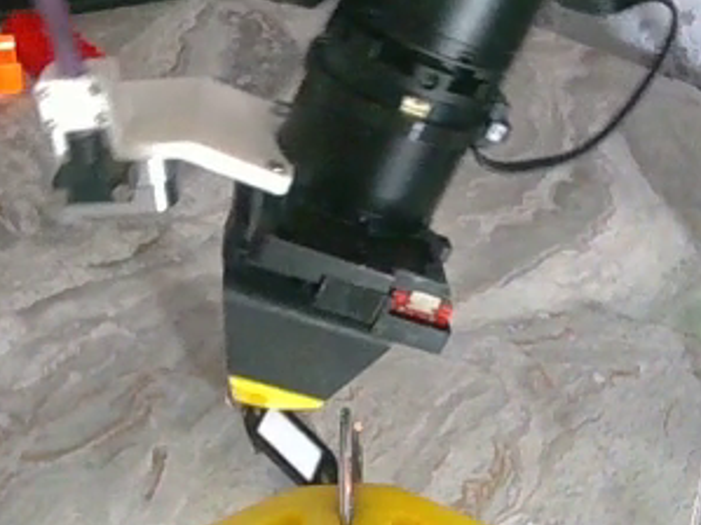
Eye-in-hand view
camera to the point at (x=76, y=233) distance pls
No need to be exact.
435 mm
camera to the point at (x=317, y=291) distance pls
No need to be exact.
275 mm
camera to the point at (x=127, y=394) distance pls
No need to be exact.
376 mm
